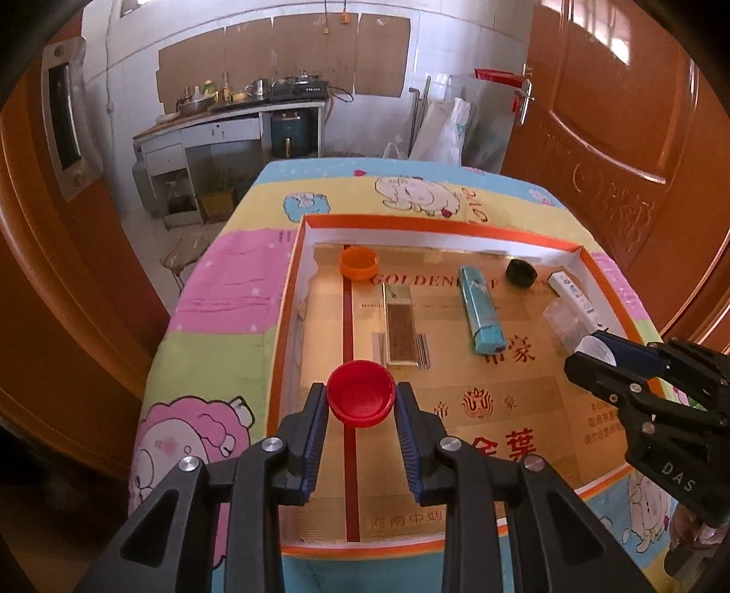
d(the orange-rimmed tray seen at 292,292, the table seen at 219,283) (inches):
3.1
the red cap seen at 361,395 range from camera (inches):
4.9
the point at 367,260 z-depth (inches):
8.6
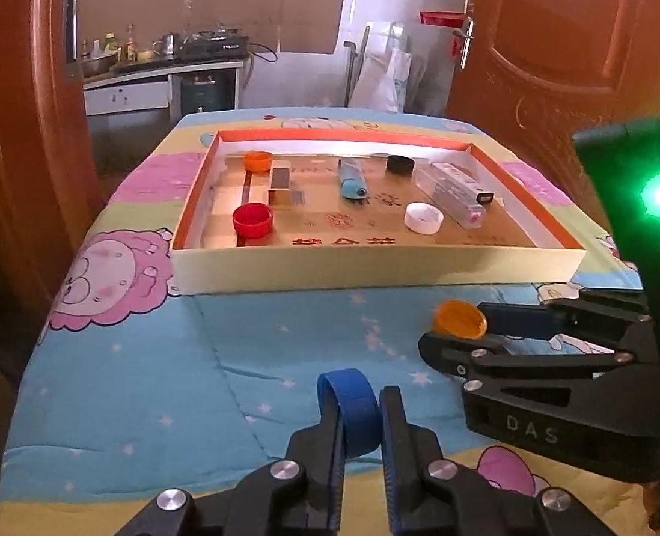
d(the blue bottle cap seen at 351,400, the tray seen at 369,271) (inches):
5.0
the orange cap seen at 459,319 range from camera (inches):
8.0
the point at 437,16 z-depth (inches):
56.4
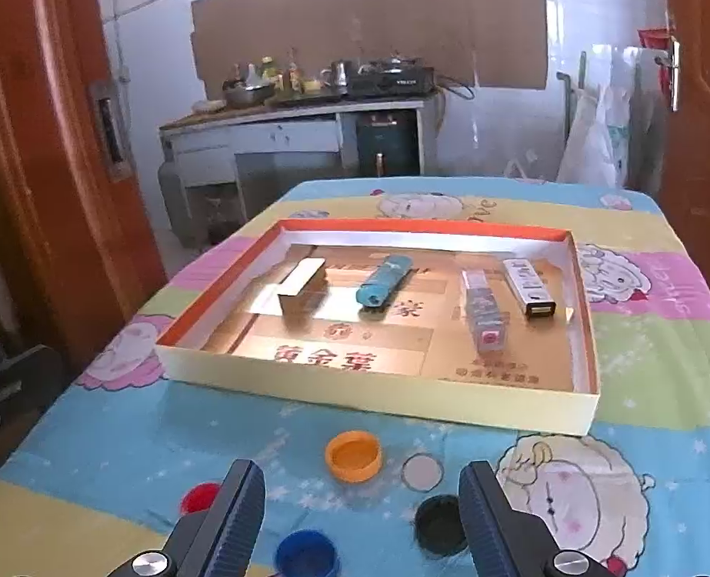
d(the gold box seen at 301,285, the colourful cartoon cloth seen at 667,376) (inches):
11.5
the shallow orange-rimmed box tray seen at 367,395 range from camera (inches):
11.0
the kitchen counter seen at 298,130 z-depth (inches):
73.6
